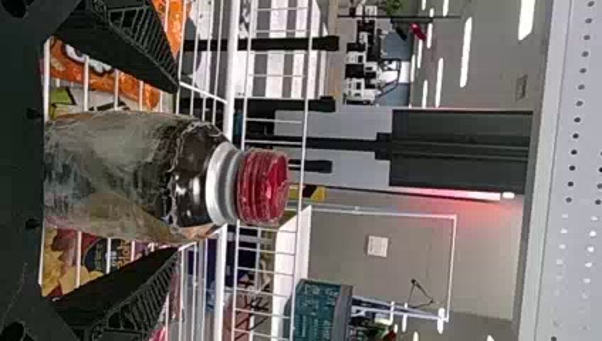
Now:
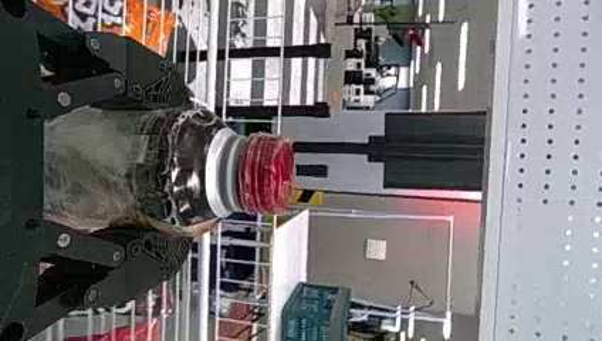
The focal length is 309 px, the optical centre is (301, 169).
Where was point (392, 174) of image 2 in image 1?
[398, 172]
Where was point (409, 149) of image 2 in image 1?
[417, 148]
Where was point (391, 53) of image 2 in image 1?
[392, 47]
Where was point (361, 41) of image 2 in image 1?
[363, 34]
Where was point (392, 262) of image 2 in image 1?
[393, 259]
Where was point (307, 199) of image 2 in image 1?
[310, 194]
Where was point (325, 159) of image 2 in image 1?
[331, 155]
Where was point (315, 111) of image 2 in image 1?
[321, 105]
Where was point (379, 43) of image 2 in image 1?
[382, 36]
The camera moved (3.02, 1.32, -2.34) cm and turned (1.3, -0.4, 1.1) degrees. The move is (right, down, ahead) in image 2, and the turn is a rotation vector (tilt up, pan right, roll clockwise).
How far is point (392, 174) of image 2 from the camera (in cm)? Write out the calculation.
Same point in image 1: (398, 172)
Lens distortion: small
With the camera's turn undone = (398, 172) rotated by (-1.3, 0.4, -1.1) degrees = (401, 177)
Disparity in x = 401 − 392 = 9 px, too small to triangulate
Depth by eye ≈ 131.2 cm
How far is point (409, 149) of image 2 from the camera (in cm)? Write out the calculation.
Same point in image 1: (417, 148)
Lens distortion: small
With the camera's turn undone = (417, 148) rotated by (-1.3, 0.4, -1.1) degrees = (419, 153)
Disparity in x = 419 − 409 = 10 px
Pixels from centre = 419 − 301 = 118 px
Depth = (focal length × move right − pixels from centre × move ahead) / disparity = (309 × 3.02 − 118 × (-2.34)) / 10 = (933.18 − (-276.12)) / 10 = 1209.3 / 10 = 120.9 cm
